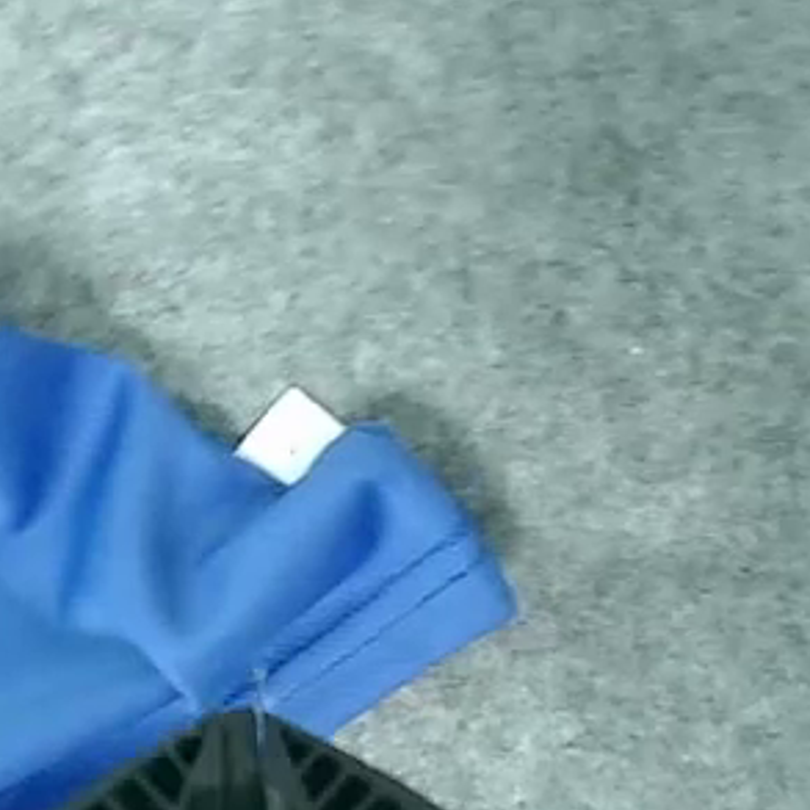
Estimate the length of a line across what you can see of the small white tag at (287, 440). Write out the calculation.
Physical size ≈ 1.6 cm
Edge pixels: (263, 470), (318, 404)
Apparent size = √((318 - 263)² + (470 - 404)²) = 86 px
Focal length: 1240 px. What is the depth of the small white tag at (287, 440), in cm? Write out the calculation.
Depth = focal length × physical size / apparent size = 1240 × 1.6 / 86 = 23.1 cm
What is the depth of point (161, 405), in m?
0.224
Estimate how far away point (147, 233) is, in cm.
23.0
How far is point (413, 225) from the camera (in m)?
0.228
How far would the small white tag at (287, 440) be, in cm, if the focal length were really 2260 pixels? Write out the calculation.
Depth = focal length × physical size / apparent size = 2260 × 1.6 / 86 = 42.0 cm
